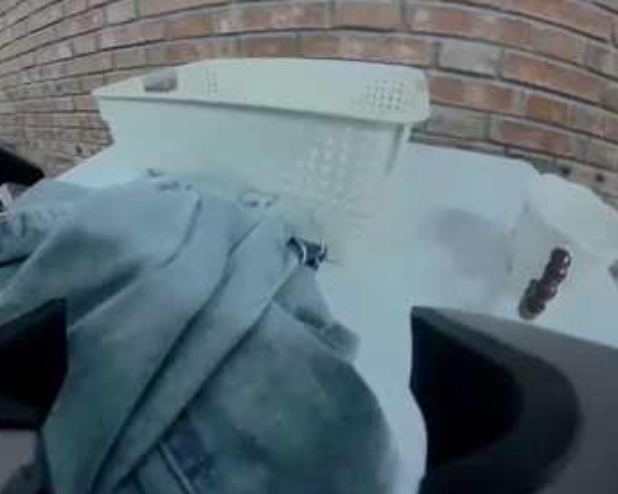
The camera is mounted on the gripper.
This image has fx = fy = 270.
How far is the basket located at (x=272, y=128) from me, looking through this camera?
~0.176 metres
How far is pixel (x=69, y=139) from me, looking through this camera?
~0.650 metres
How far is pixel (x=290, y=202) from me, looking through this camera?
~0.223 metres
